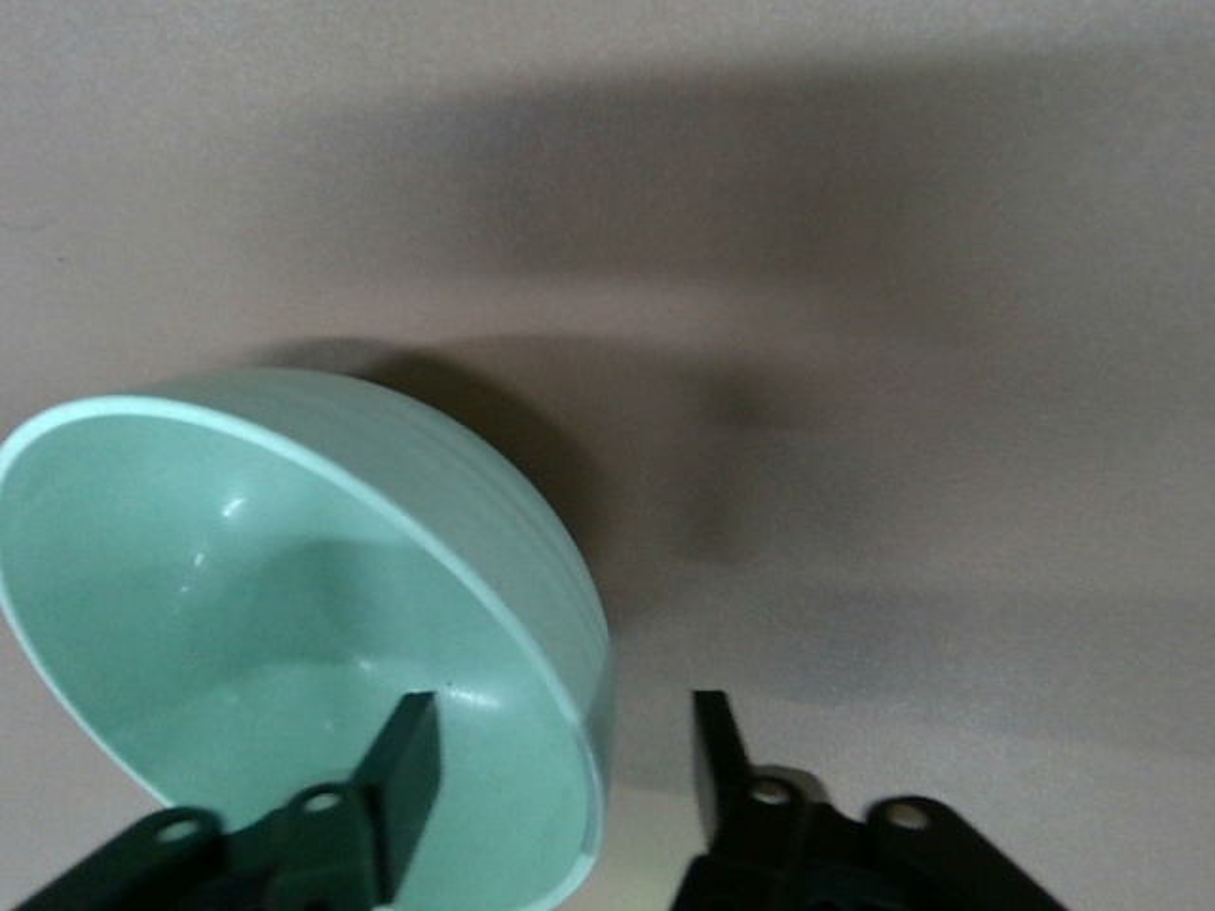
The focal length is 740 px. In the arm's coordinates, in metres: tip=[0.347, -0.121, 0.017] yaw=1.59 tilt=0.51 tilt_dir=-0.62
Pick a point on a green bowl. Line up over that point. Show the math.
Green bowl: pixel (230, 608)
Going straight down, the gripper lands at: (599, 650)
Error right in the image: about -0.097 m
Error up in the image: about 0.003 m
Image right, in the arm's axes = (cos(yaw), sin(yaw)) = (cos(1.59), sin(1.59)) = (-0.019, 1.000)
Image up, in the arm's axes = (-sin(yaw), cos(yaw)) = (-1.000, -0.019)
Move = error right * image right + error up * image up = -0.097 * (-0.019, 1.000) + 0.003 * (-1.000, -0.019) = (-0.001, -0.097) m
Goal = tip + move = (0.347, -0.121) + (-0.001, -0.097) = (0.346, -0.218) m
Length of the move = sqrt((-0.001)^2 + (-0.097)^2) = 0.097 m
Lined up to begin with (within 0.02 m)? 0.097 >= 0.02, so no
